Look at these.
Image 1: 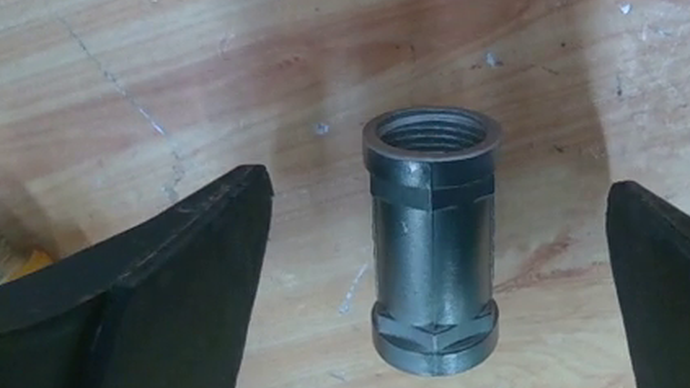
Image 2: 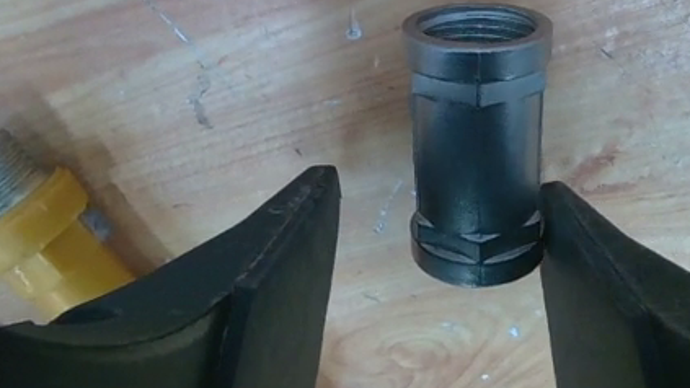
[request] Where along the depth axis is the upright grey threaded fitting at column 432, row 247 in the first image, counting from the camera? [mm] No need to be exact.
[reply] 127
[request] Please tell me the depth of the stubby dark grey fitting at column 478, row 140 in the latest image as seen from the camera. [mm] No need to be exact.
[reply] 119
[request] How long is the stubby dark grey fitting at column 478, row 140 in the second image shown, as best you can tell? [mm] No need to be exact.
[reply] 51
